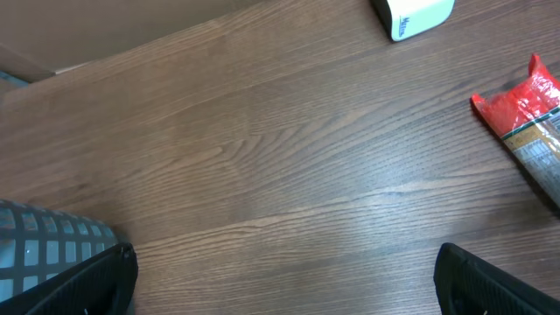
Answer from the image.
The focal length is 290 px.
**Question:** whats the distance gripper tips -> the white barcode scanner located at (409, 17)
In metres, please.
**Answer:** 0.413

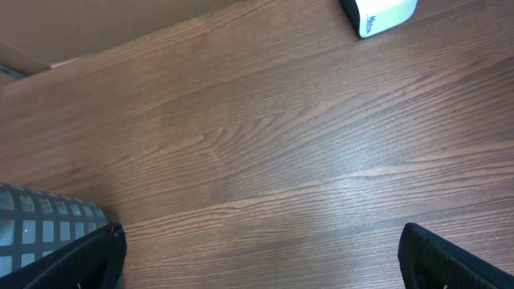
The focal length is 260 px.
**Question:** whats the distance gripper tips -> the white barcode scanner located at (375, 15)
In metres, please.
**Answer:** 0.413

